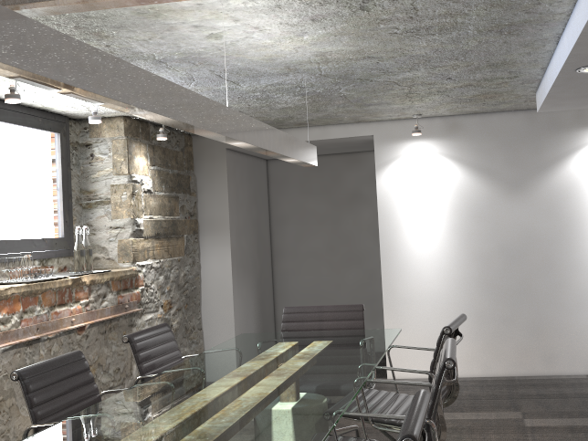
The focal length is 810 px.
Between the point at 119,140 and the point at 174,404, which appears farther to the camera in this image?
the point at 119,140

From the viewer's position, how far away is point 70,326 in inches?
189

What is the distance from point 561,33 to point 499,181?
9.21ft

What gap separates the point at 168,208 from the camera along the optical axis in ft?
21.1

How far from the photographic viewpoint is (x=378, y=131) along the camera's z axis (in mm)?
6738

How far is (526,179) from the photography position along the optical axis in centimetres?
647

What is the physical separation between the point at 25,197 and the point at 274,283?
3590mm

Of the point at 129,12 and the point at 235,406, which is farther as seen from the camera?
the point at 129,12

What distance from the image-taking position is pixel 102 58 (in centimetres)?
198

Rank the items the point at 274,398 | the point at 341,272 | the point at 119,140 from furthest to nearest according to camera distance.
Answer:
1. the point at 341,272
2. the point at 119,140
3. the point at 274,398

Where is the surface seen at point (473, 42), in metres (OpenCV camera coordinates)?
(0.88, -0.87, 3.91)

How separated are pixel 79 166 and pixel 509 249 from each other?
3388 mm

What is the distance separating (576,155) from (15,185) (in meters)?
4.20

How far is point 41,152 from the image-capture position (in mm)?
5387

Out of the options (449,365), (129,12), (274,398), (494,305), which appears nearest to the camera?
(449,365)

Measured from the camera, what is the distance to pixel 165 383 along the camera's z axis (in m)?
3.20

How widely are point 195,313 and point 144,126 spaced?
1752 millimetres

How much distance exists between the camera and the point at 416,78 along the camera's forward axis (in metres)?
4.85

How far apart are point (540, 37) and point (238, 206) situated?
12.9ft

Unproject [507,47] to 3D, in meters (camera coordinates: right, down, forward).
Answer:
(1.09, -0.88, 4.05)

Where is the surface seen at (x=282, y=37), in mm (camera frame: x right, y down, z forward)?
(-51, -829, 3655)

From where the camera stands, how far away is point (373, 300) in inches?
320
